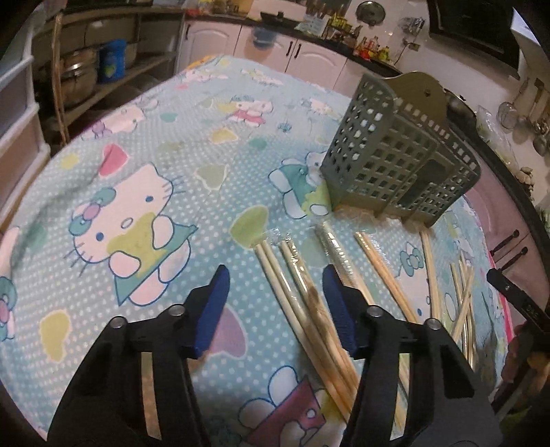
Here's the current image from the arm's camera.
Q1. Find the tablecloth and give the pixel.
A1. (138, 193)

